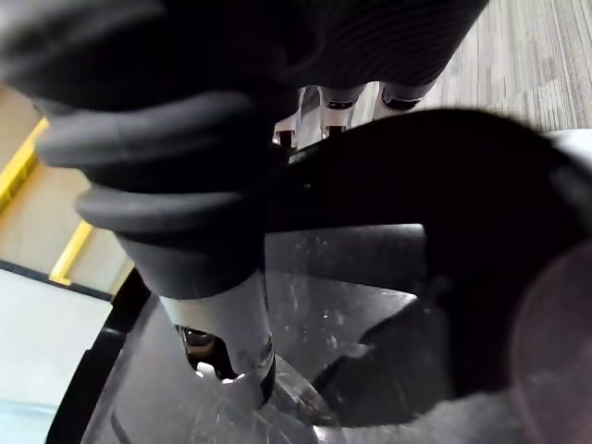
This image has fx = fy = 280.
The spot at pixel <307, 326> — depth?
Around 4.4 inches
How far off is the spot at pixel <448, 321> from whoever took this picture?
Around 3.6 inches
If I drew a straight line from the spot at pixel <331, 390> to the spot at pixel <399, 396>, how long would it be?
Around 0.9 inches
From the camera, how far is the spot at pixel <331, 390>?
Around 3.8 inches
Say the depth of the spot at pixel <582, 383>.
Around 2.7 inches
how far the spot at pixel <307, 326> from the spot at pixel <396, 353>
Around 1.3 inches
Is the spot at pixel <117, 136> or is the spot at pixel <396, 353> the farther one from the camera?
The spot at pixel <396, 353>
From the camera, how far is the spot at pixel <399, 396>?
Around 3.5 inches
